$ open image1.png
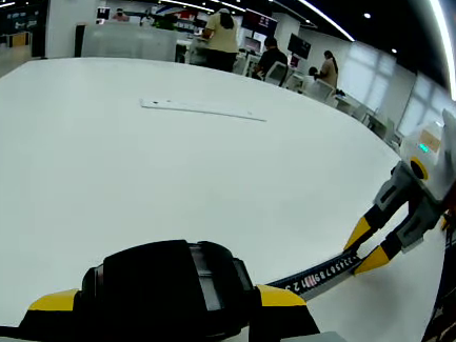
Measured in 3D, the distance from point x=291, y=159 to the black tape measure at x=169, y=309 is 37.7 cm.
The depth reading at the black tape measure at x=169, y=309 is 6.5 cm.
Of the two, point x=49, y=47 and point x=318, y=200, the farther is point x=49, y=47.
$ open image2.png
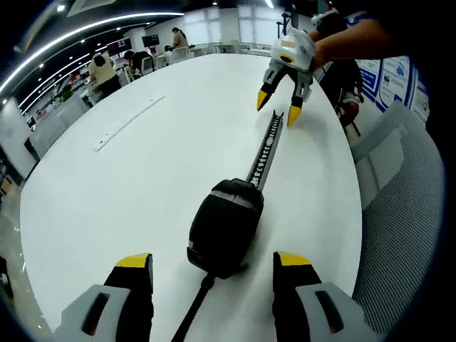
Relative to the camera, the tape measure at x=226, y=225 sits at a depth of 9.8 cm.
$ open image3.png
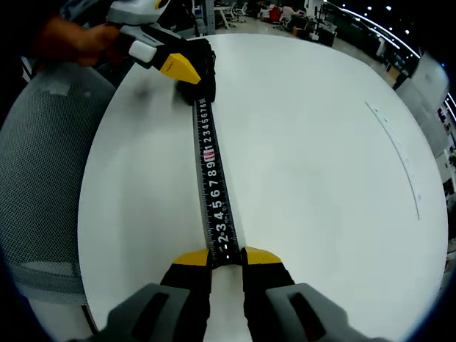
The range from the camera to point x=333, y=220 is 13.3 cm.
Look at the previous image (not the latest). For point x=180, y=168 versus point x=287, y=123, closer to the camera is point x=180, y=168.
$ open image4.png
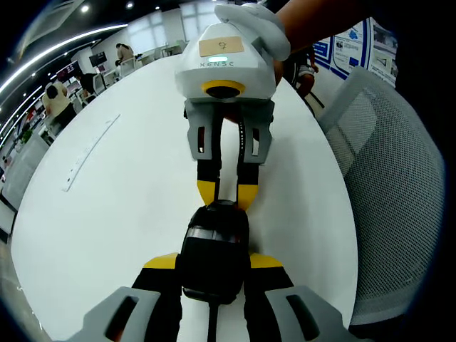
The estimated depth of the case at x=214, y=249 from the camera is 8.4 cm.
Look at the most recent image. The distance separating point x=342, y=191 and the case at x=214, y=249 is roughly 22.8 cm.
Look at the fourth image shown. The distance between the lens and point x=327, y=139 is 28.6 cm.
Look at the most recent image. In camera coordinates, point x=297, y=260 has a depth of 14.4 cm.
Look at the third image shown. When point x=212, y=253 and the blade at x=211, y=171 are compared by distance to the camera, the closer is point x=212, y=253.
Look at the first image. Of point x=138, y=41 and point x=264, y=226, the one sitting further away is point x=138, y=41.
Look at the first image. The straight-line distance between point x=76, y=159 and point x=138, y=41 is 96.4 cm.
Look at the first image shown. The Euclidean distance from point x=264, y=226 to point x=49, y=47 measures 569.8 cm.
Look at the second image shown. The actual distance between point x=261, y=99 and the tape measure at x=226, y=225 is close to 30.4 cm.
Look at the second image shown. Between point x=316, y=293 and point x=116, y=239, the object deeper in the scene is point x=116, y=239.
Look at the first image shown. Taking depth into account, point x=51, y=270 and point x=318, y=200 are 34.1 cm apart.
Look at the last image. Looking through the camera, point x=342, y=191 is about 18.8 cm away.
